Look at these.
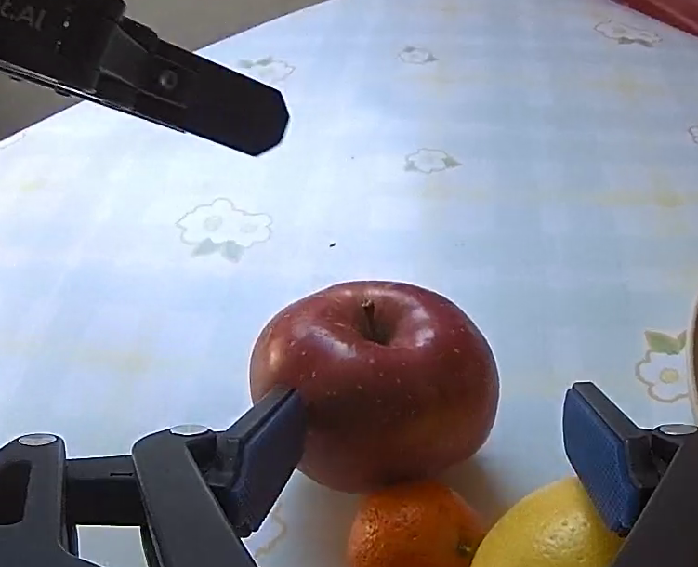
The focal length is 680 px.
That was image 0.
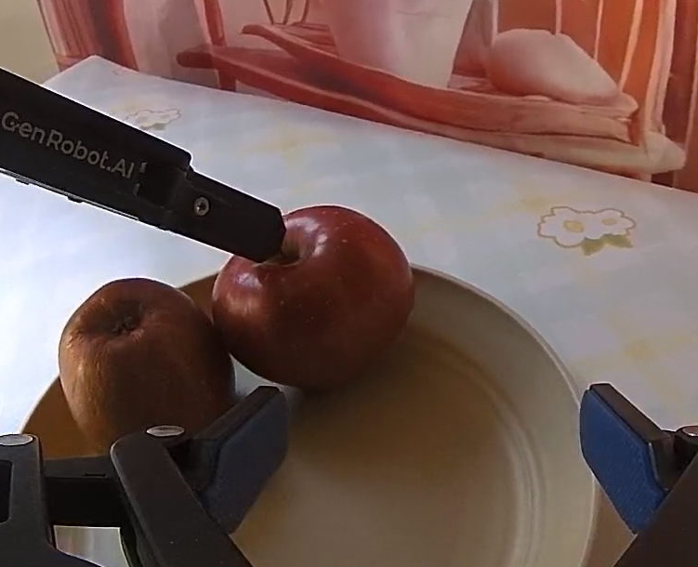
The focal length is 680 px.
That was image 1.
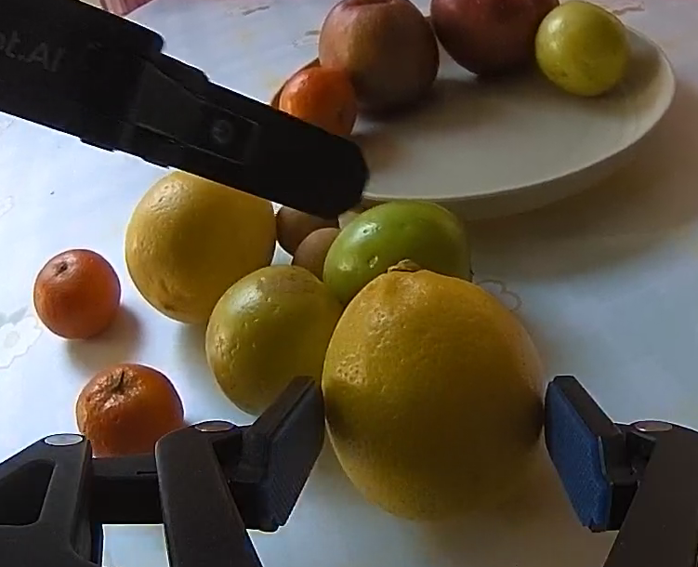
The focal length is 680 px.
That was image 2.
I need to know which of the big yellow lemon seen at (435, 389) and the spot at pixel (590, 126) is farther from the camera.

The spot at pixel (590, 126)

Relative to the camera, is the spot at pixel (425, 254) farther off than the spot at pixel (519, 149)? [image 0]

No

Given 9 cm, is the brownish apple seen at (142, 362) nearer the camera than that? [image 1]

No

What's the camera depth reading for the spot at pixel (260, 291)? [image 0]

About 27.9 cm

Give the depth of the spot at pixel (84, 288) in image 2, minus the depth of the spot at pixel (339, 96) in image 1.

-28.3 cm

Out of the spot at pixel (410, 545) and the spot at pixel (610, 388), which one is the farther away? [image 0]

The spot at pixel (610, 388)

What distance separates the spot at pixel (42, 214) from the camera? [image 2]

About 37.1 cm

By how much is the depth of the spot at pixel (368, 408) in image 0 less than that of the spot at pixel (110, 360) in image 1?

3.8 cm

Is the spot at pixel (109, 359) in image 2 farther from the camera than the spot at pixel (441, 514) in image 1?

Yes

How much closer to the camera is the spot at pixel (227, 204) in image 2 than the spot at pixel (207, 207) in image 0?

8.1 cm

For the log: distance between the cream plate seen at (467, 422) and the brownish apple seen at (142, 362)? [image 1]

About 10.7 cm

